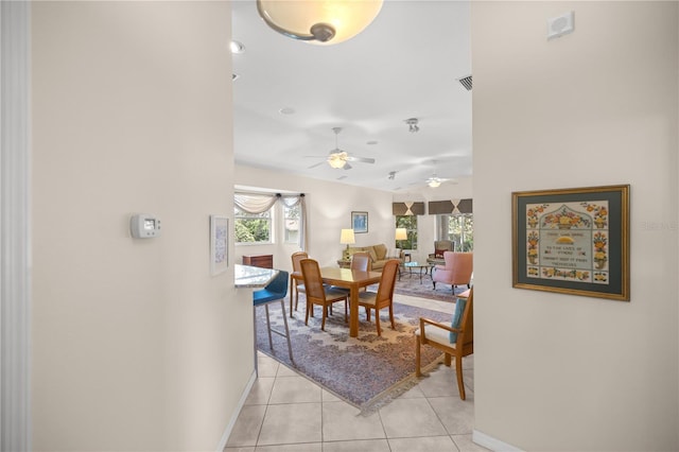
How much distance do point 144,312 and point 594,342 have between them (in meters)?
2.16

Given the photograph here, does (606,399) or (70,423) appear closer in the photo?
(70,423)

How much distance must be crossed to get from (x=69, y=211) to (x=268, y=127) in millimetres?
3684

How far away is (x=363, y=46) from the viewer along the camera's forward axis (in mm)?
2590

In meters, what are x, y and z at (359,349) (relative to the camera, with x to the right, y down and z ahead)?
(0.22, 1.39, 3.42)

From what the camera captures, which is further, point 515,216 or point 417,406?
point 417,406

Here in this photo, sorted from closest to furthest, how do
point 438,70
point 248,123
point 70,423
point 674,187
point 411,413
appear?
point 70,423
point 674,187
point 411,413
point 438,70
point 248,123

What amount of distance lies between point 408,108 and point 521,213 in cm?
251

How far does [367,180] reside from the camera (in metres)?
8.12

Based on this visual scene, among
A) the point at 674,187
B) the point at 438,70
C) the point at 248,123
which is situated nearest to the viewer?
the point at 674,187

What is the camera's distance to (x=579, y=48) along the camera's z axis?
1.61 meters

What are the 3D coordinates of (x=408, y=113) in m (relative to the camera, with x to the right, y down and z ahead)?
(0.91, -1.48, 4.01)

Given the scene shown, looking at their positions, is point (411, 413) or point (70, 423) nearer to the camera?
point (70, 423)

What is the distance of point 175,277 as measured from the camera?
4.69 ft

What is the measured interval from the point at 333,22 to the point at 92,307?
118 cm

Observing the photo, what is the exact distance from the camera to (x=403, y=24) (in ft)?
7.72

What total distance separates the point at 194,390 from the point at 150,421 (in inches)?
15.4

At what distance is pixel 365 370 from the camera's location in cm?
294

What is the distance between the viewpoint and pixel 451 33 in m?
2.45

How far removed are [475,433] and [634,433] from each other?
83cm

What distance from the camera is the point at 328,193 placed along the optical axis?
7.76 meters

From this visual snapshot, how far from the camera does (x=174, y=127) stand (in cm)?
144

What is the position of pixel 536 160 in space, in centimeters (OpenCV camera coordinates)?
(113, -38, 176)
